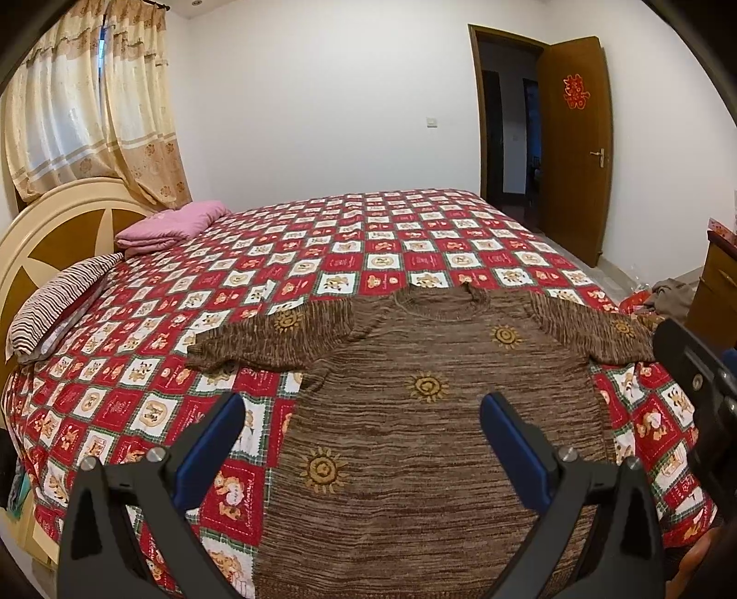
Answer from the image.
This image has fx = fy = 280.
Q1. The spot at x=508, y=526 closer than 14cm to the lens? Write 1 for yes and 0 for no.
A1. 0

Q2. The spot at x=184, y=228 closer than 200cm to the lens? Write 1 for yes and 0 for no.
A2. 1

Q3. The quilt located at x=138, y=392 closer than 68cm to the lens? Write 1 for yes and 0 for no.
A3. 1

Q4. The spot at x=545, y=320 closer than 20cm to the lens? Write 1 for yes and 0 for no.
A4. 0

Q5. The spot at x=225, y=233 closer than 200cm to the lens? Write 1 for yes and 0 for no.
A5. 1

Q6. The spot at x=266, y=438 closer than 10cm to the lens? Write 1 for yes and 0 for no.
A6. 0

